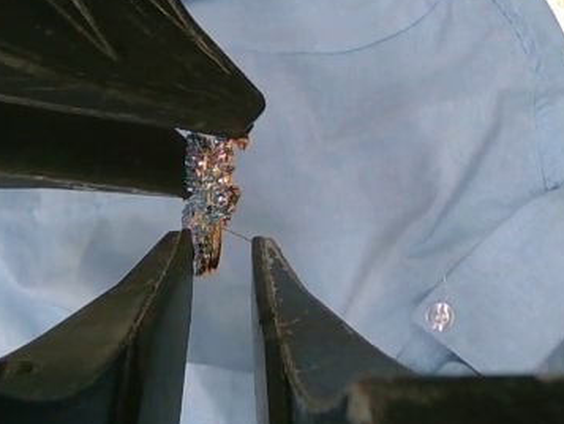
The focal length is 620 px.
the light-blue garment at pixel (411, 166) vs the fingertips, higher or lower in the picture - Higher.
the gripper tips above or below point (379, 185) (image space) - Below.
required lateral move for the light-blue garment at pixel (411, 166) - Right.
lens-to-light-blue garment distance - 28.6 centimetres.
